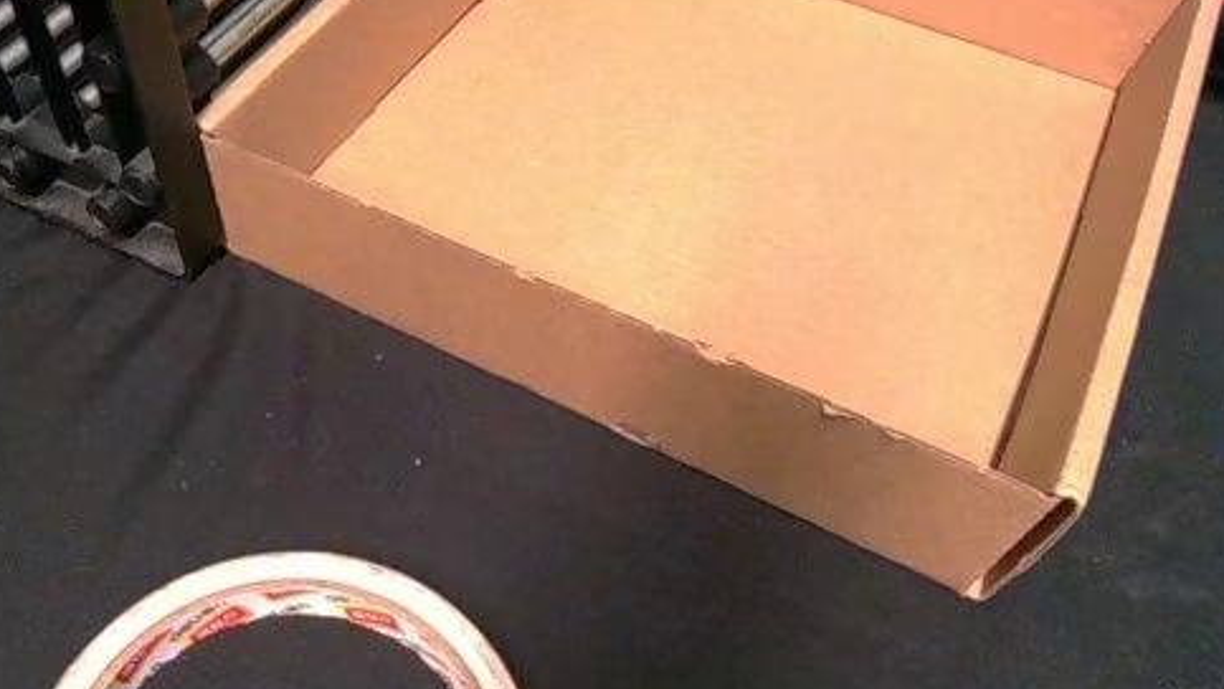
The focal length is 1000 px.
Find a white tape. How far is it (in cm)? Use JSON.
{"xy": [285, 583], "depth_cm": 20.4}
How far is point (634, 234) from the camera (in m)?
0.265
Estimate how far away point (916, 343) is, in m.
0.247
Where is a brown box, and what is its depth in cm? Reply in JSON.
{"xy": [769, 153], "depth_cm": 28.4}
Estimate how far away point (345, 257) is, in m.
0.235
